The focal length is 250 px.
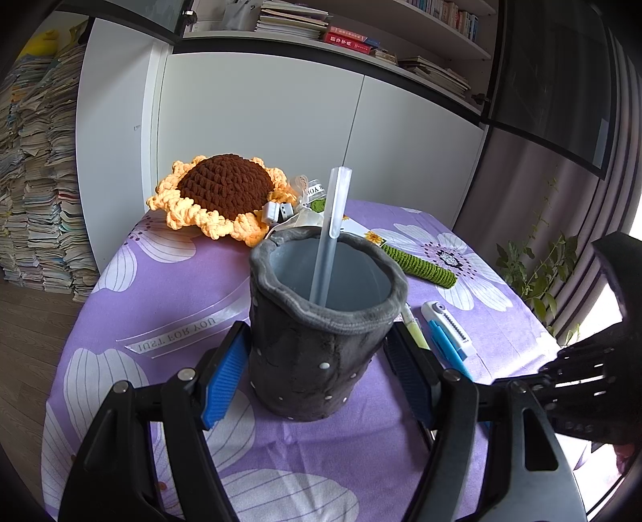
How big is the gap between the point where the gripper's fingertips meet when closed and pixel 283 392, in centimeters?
4.1

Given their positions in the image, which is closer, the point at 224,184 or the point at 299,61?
the point at 224,184

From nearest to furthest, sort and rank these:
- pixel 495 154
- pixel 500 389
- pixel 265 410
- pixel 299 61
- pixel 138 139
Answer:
pixel 500 389 → pixel 265 410 → pixel 138 139 → pixel 299 61 → pixel 495 154

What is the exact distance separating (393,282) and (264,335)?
61mm

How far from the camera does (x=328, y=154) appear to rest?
24.96 inches

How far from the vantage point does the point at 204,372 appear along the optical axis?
0.075 metres

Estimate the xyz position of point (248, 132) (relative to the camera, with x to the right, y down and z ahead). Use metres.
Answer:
(-0.186, -0.328, 0.541)

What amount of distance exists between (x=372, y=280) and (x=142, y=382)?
6.43 inches

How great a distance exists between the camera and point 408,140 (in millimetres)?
657

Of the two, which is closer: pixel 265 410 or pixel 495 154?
pixel 265 410

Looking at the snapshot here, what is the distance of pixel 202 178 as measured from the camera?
25.8cm

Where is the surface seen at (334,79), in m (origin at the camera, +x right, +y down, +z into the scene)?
(0.030, -0.469, 0.506)

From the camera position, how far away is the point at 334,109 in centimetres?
55.8

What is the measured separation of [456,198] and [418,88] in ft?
1.490

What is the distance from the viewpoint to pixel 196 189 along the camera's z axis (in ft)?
0.829

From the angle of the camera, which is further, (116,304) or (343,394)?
(116,304)

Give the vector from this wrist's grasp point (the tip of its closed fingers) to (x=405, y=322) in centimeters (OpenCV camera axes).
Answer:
(7.7, 2.1, 8.5)

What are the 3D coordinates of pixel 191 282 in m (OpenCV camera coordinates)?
(-0.127, 0.019, 0.214)

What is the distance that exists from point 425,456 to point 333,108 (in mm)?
692

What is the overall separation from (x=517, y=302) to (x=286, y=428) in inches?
15.34

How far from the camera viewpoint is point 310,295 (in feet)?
0.430

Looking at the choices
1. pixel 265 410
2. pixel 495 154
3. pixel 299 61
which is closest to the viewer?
pixel 265 410

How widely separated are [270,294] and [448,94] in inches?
34.44

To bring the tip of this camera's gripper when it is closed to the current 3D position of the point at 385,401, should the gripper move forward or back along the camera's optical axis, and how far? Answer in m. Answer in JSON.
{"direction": "forward", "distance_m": 0.024}

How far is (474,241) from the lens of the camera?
0.845 meters

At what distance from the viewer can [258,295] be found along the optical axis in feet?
0.299

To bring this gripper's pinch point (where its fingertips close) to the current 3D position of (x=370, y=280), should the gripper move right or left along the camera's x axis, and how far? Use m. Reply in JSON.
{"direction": "right", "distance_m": 0.025}
